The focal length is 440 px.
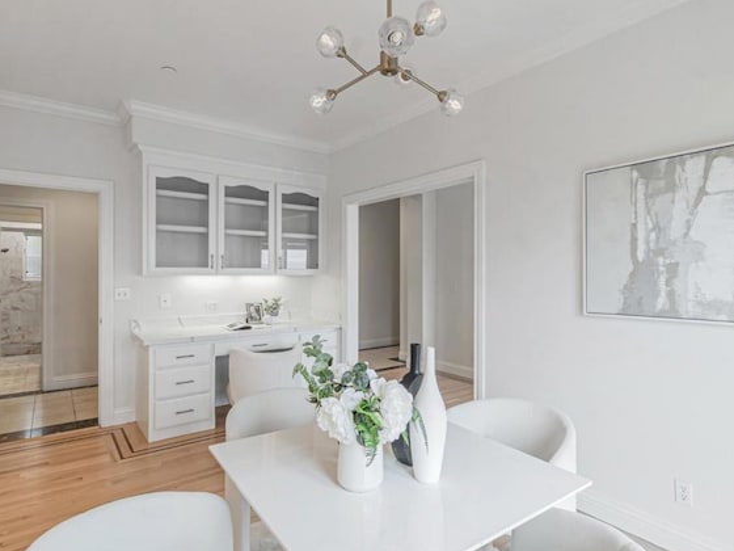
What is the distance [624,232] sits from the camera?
217 cm

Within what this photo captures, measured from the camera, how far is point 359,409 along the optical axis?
3.76 ft

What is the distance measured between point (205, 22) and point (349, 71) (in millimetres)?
923

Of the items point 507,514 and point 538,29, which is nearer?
point 507,514

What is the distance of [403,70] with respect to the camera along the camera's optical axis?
1.58 metres

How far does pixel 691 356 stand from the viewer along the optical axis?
1.97m

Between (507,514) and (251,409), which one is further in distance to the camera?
(251,409)

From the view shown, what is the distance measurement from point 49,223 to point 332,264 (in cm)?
318

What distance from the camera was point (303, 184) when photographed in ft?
14.6

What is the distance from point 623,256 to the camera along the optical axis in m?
2.18

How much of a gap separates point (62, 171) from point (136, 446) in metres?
2.24

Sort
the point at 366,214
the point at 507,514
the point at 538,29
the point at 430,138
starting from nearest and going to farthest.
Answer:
the point at 507,514 < the point at 538,29 < the point at 430,138 < the point at 366,214

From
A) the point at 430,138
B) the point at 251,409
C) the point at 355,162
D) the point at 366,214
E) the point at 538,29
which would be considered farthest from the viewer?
the point at 366,214

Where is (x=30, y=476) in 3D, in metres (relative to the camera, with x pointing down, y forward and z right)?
(1.29, 2.85, -2.15)

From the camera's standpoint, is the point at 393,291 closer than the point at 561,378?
No

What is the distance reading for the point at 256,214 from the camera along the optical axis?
13.8 ft

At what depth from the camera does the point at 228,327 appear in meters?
4.02

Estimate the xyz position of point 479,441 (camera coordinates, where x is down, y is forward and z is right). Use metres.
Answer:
(0.60, 1.56, 0.40)

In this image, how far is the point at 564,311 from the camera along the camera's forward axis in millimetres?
2458

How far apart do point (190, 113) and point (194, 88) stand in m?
0.54

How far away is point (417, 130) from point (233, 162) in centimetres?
170

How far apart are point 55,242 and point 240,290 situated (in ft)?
7.65

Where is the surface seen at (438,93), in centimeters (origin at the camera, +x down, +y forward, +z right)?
(-70, 169, 28)
